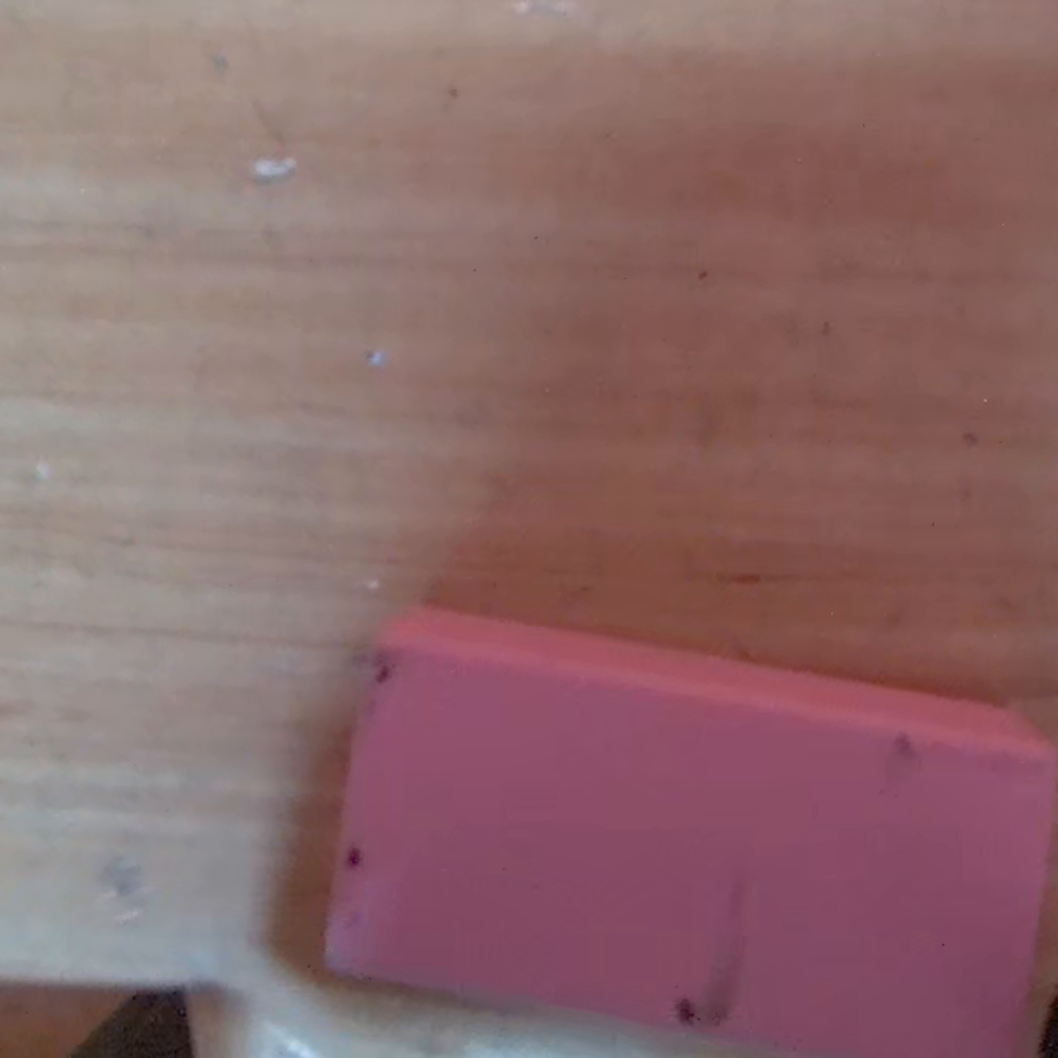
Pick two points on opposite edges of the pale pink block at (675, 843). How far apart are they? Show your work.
Real size ≈ 6.1 cm
Edges: (348, 787), (1038, 907)
Apparent size = √((1038 - 348)² + (907 - 787)²) = 700 px
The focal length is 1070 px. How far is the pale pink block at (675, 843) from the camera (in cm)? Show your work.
Depth = focal length · real size / apparent size = 1070 · 6.1 / 700 = 9.3 cm
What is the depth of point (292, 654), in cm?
11.2
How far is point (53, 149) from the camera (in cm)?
11.6
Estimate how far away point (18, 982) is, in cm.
11.2
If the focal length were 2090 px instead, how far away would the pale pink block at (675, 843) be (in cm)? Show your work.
Depth = focal length · real size / apparent size = 2090 · 6.1 / 700 = 18.2 cm
